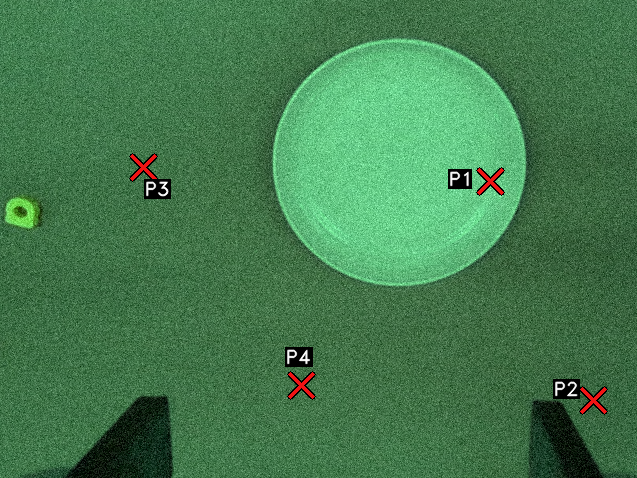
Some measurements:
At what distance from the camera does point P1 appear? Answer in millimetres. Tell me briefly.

Point P1 has a depth from the camera of 482 millimeters.

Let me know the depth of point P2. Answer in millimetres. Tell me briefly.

The estimated depth of point P2 from the camera is 541 millimeters.

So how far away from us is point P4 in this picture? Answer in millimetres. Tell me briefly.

Looking through the camera, point P4 is about 578 millimeters away.

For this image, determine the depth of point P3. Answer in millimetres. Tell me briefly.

Point P3 is at a depth of 530 millimeters.

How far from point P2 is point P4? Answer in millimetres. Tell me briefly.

The Euclidean distance from point P4 to point P2 measures 266 millimeters.

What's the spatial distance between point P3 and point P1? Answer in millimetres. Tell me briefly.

From point P3 to point P1 it is 286 millimeters.

